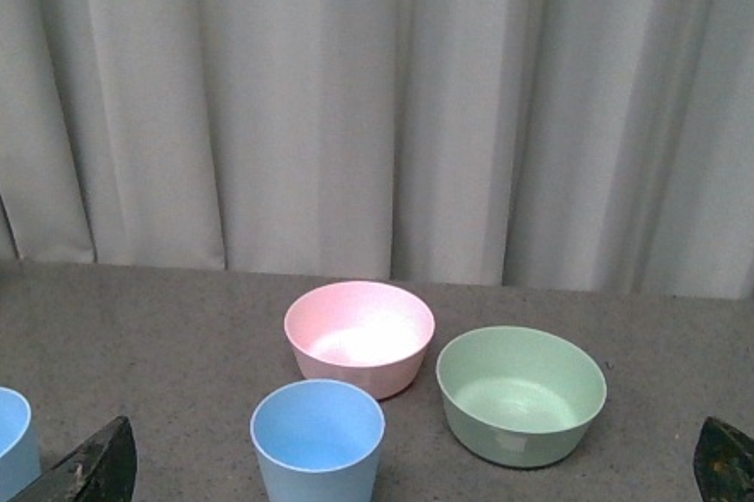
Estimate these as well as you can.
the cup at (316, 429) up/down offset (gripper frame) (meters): down 0.23
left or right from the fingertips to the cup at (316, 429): left
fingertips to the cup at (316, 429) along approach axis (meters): 0.25
